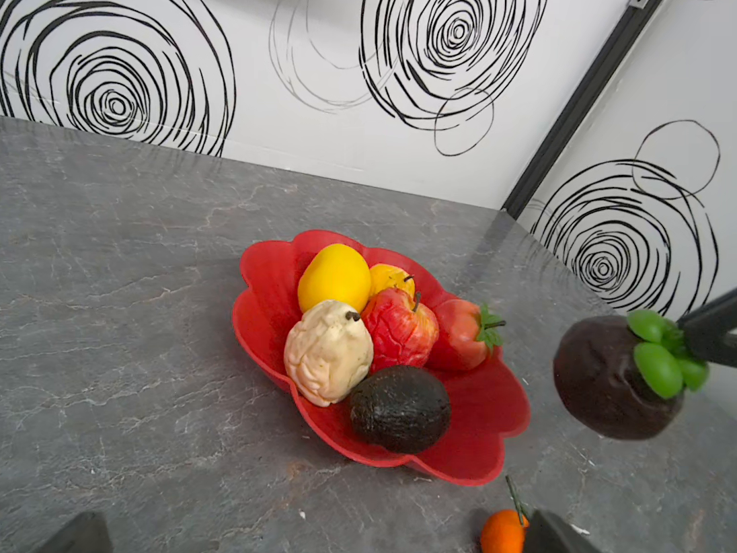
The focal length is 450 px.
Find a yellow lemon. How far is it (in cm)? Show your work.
Position in the image: (333, 279)
Endpoints: (300, 279), (368, 275)
Size in the image = sqrt((368 - 300)^2 + (279 - 275)^2) = 68 px
Actual size: about 6.0 cm
Distance = focal length * actual size / size in the image = 450 * 6.0 / 68 = 39.7 cm
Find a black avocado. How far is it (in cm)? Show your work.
Position in the image: (401, 411)
Endpoints: (350, 409), (450, 409)
Size in the image = 450 - 350 = 100 px
Actual size: about 7.3 cm
Distance = focal length * actual size / size in the image = 450 * 7.3 / 100 = 32.9 cm
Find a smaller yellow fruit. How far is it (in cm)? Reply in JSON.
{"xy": [387, 276], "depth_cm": 42.0}
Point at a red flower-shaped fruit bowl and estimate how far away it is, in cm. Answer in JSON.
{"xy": [486, 394], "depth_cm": 38.5}
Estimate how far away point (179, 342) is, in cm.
34.7
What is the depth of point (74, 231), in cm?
39.8
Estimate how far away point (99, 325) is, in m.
0.33
